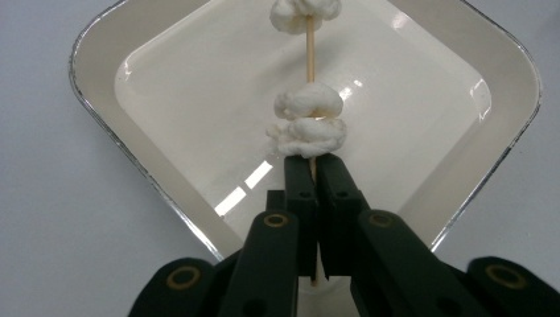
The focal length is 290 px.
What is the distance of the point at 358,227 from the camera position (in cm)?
6.9

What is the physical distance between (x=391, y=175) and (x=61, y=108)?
14.2 centimetres

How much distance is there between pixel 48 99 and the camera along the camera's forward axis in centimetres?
12.1

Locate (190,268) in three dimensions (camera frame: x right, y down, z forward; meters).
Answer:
(-0.019, 0.023, 0.060)

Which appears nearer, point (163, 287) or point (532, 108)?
point (163, 287)

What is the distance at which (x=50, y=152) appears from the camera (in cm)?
11.4

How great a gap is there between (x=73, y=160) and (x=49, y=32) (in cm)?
6.6

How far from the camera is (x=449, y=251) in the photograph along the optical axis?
0.113 meters

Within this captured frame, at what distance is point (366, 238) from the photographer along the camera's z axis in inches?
2.52

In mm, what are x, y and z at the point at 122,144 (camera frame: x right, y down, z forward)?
(-54, -5, 97)

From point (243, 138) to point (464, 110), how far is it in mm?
101

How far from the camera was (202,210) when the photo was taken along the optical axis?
106 millimetres

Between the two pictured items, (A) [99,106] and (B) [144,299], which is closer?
(B) [144,299]

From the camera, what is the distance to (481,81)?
13.6 centimetres

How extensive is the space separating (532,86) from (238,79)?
12.5 cm

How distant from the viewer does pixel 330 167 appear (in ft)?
0.295

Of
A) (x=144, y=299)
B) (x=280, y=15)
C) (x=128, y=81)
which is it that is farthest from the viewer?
(x=128, y=81)
